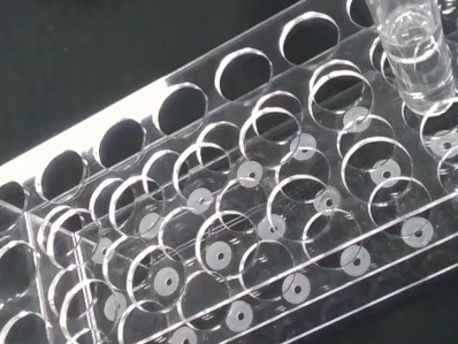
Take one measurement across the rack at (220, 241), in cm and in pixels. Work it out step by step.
Physical size ≈ 10.2 cm
Edge pixels: (237, 38), (382, 299)
Apparent size = sqrt((382 - 237)^2 + (299 - 38)^2) = 299 px
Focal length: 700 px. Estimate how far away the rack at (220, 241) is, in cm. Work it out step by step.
Depth = focal length * physical size / apparent size = 700 * 10.2 / 299 = 23.9 cm
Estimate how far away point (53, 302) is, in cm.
25.7
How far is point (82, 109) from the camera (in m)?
0.338
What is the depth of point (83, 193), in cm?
26.9
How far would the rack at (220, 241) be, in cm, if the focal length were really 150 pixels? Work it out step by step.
Depth = focal length * physical size / apparent size = 150 * 10.2 / 299 = 5.1 cm
